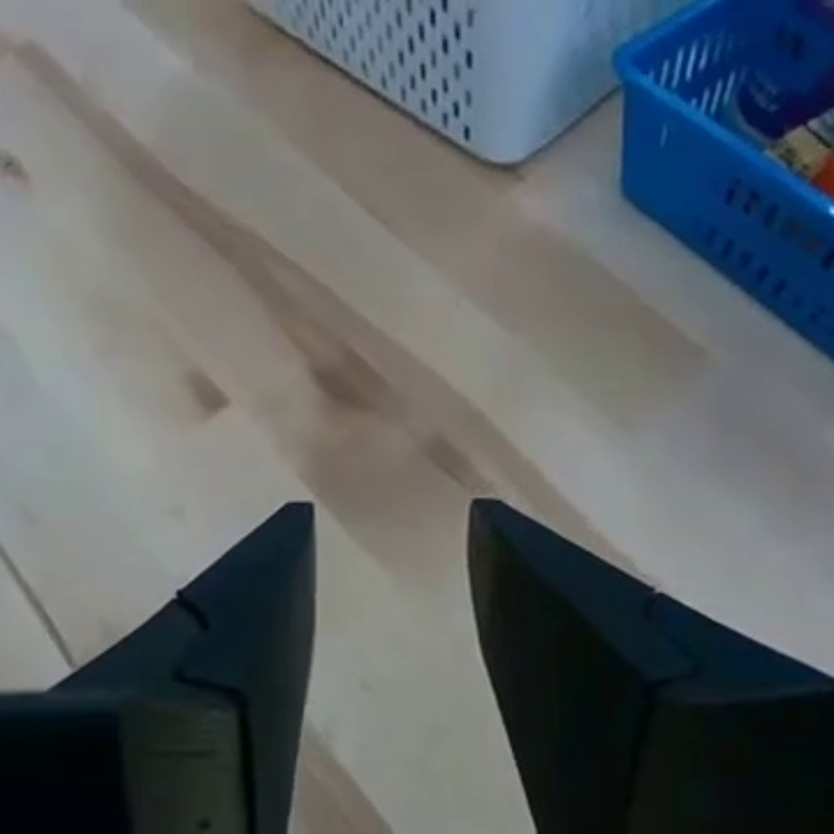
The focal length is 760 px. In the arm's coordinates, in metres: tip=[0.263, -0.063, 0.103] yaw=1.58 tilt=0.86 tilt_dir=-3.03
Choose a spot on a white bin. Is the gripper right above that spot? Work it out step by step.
White bin: at (492, 66)
Spot straight below the gripper: (422, 674)
Offset right in the image ≈ 0.033 m
Offset up in the image ≈ 0.185 m
Image right, in the arm's axes = (cos(yaw), sin(yaw)) = (cos(1.58), sin(1.58)) = (-0.009, 1.000)
Image up, in the arm's axes = (-sin(yaw), cos(yaw)) = (-1.000, -0.009)
Move = offset right · image right + offset up · image up = 0.033 · (-0.009, 1.000) + 0.185 · (-1.000, -0.009) = (-0.185, 0.031) m
Goal = tip + move = (0.263, -0.063) + (-0.185, 0.031) = (0.078, -0.032) m
Distance to move = √((-0.185)² + 0.031²) = 0.188 m
Lined up (within 0.02 m)? 0.188 ≥ 0.02, so no
